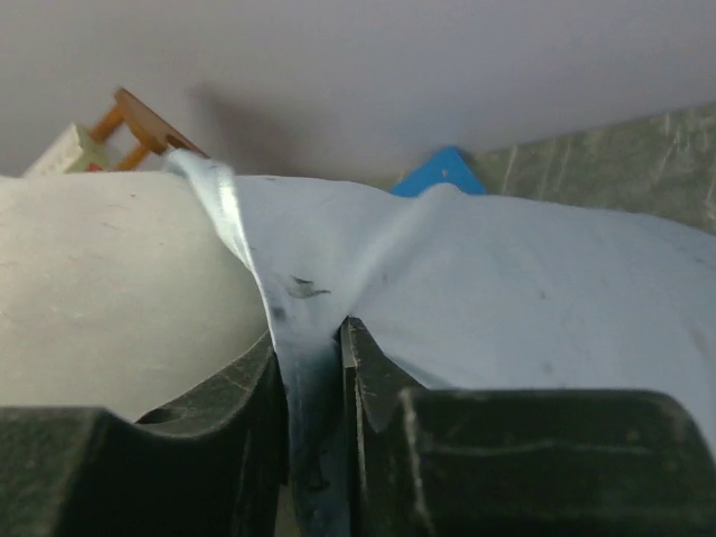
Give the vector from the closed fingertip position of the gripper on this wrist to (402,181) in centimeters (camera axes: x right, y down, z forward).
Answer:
(7.0, -13.4, 50.4)

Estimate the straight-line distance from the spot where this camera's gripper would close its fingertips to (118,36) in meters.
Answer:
0.49

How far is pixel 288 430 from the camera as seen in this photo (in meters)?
0.12

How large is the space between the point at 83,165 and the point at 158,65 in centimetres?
15.2

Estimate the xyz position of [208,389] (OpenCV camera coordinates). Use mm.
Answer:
(-27, 22, 86)

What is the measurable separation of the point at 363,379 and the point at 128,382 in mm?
88

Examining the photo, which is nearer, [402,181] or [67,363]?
[67,363]

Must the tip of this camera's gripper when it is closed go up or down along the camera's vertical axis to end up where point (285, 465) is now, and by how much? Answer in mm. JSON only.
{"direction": "down", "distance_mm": 30}

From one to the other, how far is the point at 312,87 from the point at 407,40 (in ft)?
0.41

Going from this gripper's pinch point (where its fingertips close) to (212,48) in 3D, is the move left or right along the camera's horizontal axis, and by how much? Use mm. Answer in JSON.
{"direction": "left", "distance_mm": 143}

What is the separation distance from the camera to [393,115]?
58.5 centimetres

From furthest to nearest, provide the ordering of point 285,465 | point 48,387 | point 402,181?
point 402,181, point 48,387, point 285,465

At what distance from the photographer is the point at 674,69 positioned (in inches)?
19.47

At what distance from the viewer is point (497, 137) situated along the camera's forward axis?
0.61m

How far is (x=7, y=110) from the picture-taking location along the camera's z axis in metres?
0.61

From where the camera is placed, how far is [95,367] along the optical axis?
142 mm

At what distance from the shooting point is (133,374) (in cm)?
14.4

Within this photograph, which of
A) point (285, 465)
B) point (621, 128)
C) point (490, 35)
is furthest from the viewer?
point (621, 128)

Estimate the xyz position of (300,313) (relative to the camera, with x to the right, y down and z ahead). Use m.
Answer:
(-0.017, 0.013, 0.143)

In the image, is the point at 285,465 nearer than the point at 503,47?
Yes

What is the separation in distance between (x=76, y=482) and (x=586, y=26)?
0.54m

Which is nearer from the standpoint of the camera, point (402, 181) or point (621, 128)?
point (621, 128)

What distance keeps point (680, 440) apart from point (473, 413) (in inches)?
0.53

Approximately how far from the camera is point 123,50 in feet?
1.67

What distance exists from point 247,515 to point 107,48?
0.57 meters

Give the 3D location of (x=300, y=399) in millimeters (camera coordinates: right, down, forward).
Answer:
(-15, 33, 122)

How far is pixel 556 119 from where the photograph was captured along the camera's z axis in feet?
1.88
